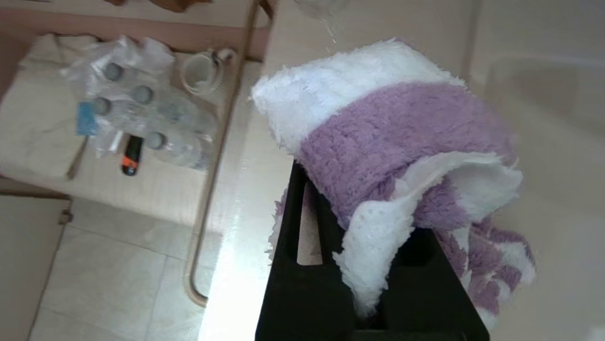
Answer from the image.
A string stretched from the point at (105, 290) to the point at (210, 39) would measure 106.7 centimetres.
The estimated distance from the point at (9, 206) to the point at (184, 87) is 83.7 centimetres.
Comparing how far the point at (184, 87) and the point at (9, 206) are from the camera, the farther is the point at (9, 206).
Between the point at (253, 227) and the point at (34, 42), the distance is 110.2 centimetres.
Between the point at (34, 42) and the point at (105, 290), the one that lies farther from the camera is the point at (105, 290).
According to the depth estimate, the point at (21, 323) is 141.4 centimetres from the camera.
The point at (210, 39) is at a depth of 83.7 centimetres.
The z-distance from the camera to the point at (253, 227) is 43.4 centimetres.
